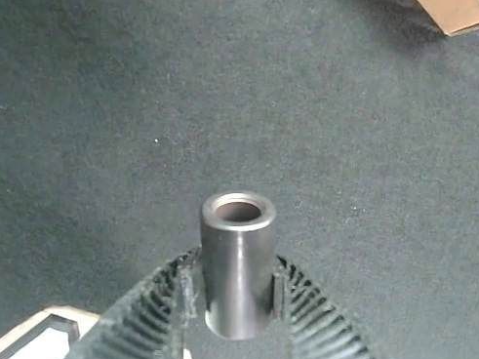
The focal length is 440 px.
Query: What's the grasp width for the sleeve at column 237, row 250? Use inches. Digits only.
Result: 0.8
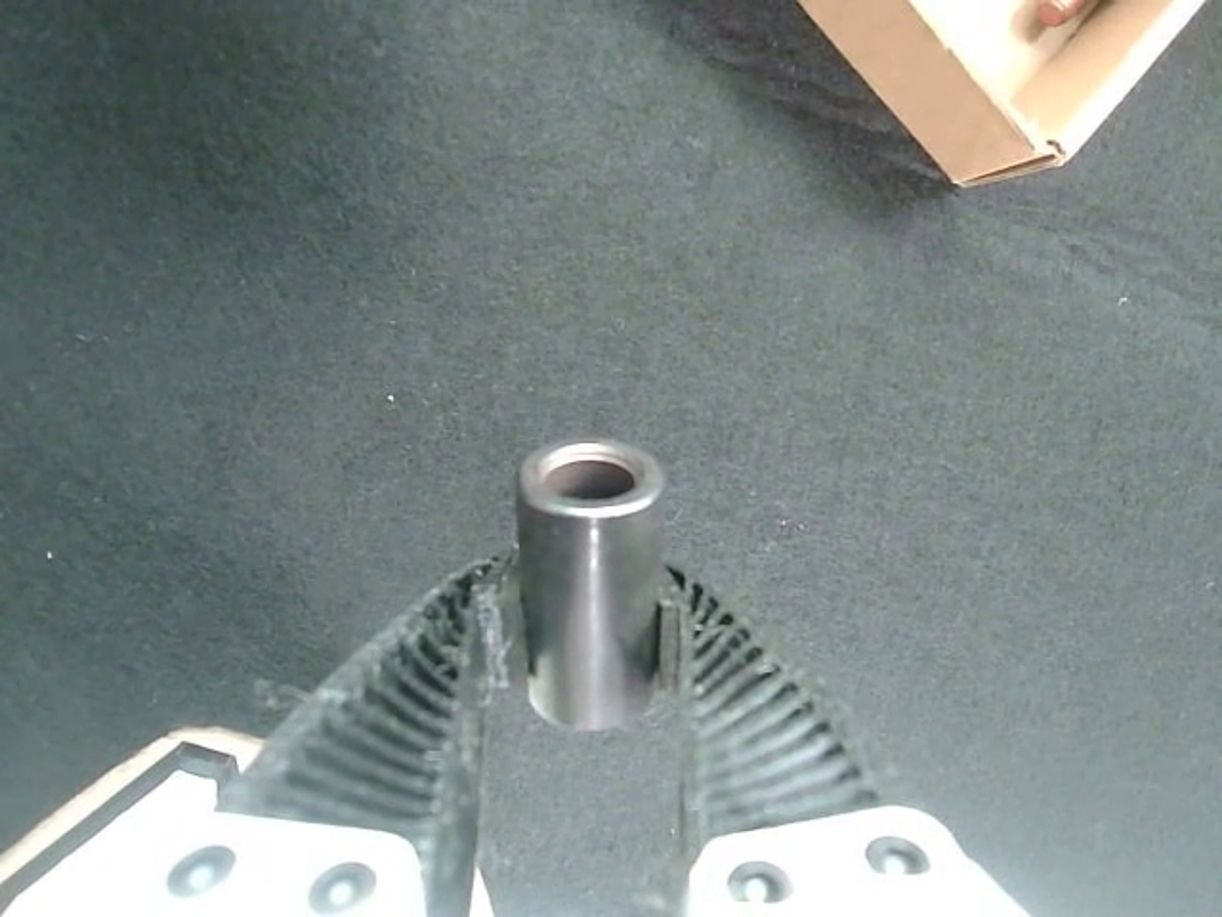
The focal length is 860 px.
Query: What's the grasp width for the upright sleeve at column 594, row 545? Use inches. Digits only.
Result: 0.8
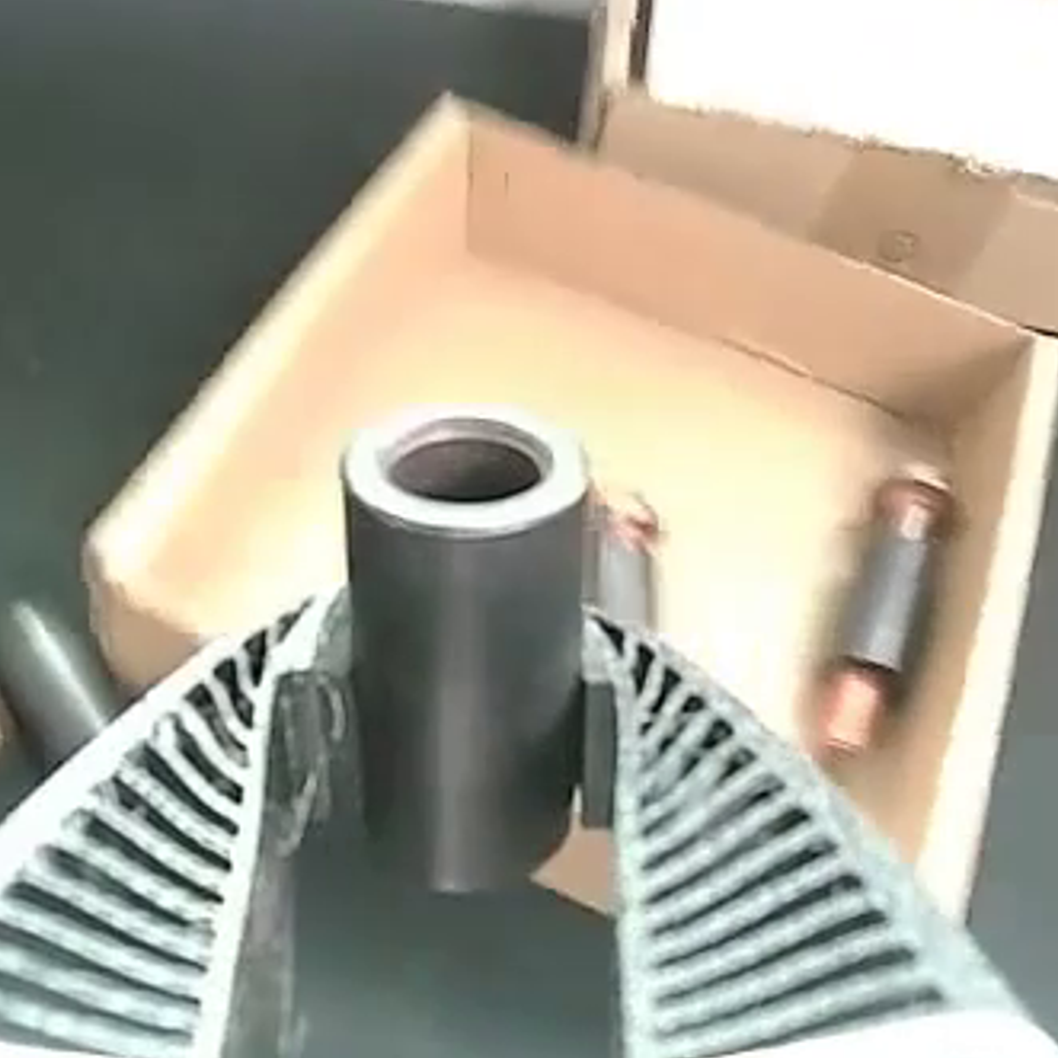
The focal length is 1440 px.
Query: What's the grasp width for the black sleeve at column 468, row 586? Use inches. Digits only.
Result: 0.7
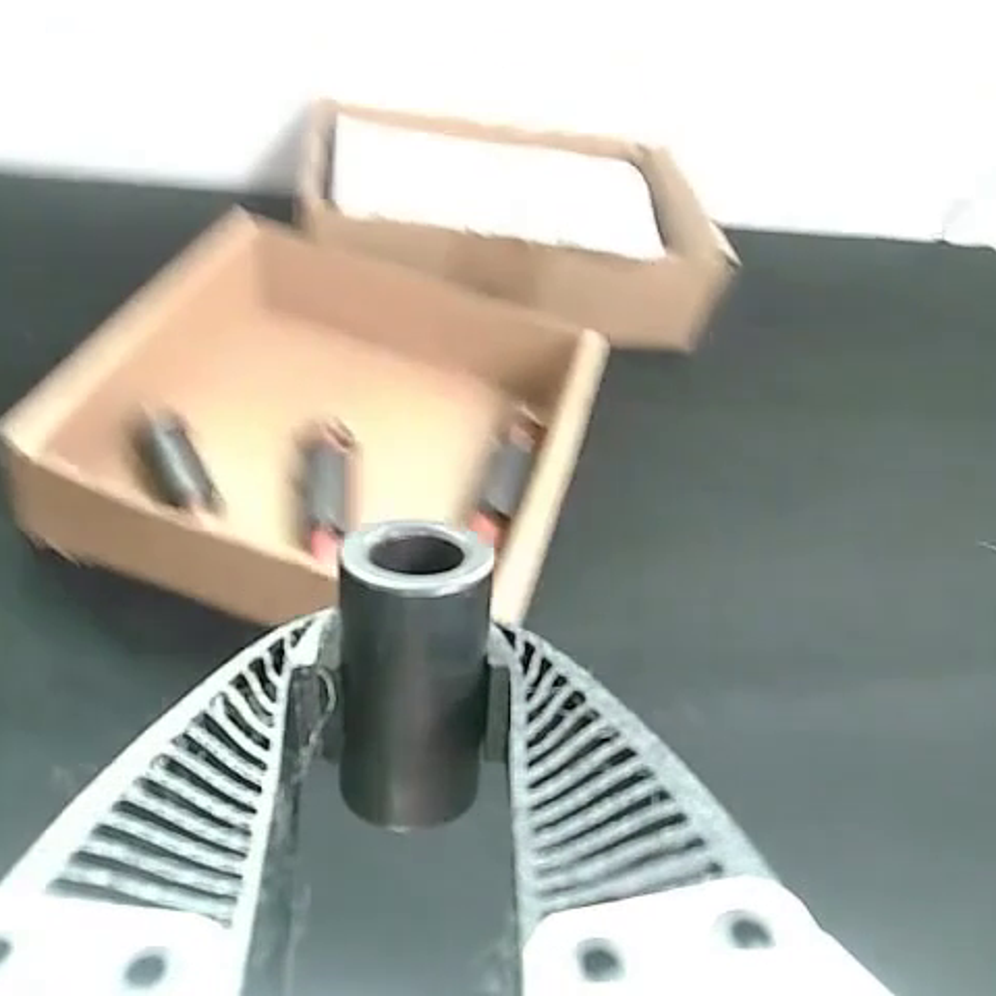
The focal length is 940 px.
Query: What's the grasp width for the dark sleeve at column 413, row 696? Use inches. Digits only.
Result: 0.8
